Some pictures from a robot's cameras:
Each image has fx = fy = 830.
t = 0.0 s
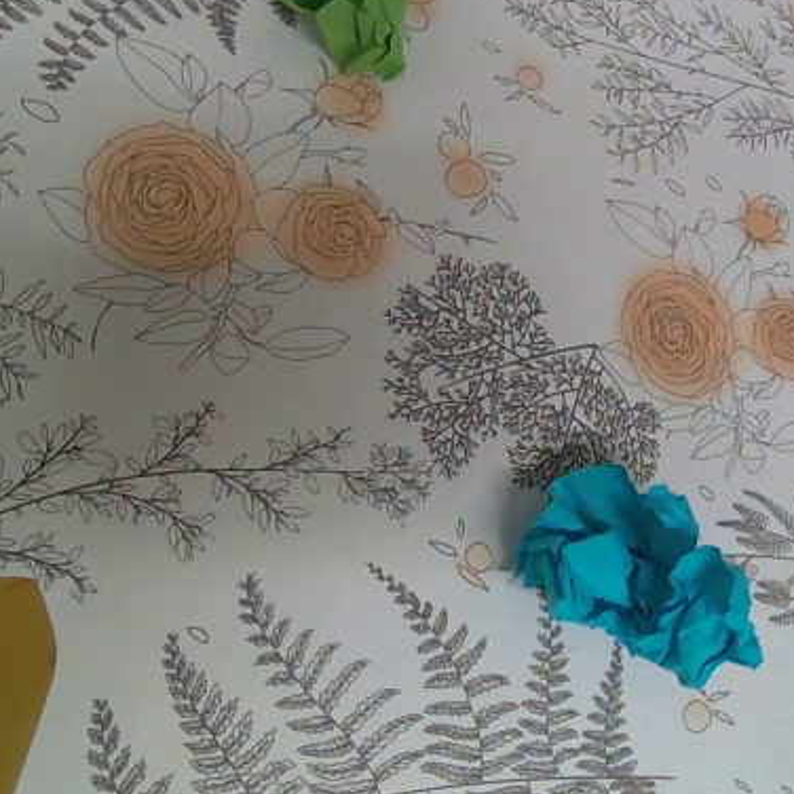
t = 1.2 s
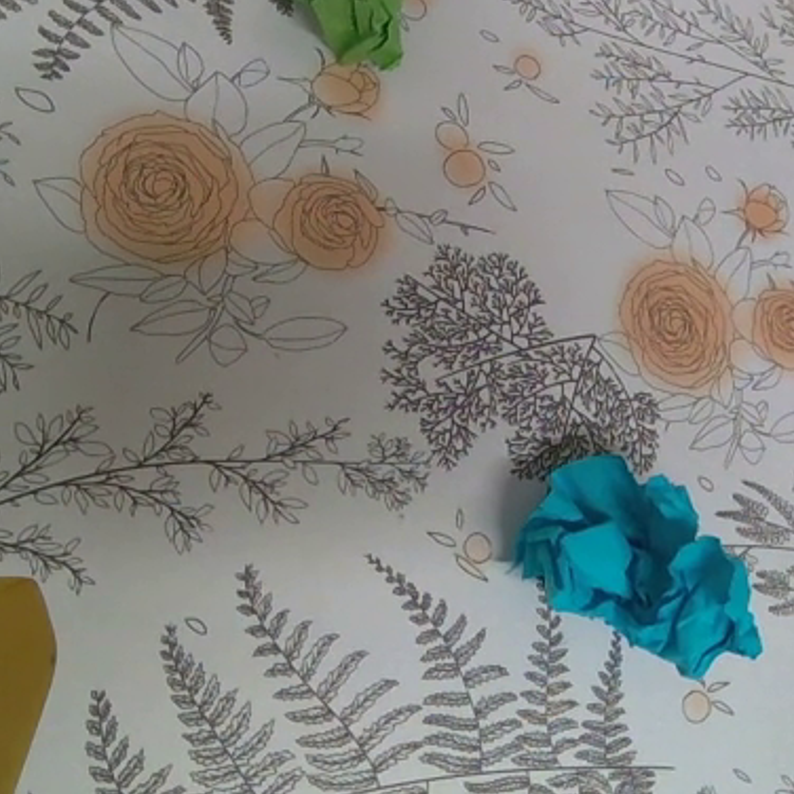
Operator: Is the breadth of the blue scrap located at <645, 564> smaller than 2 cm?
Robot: no
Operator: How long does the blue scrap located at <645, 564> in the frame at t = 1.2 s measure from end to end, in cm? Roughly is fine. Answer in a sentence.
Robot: The longest visible dimension of the blue scrap located at <645, 564> in the frame at t = 1.2 s is 6 cm.
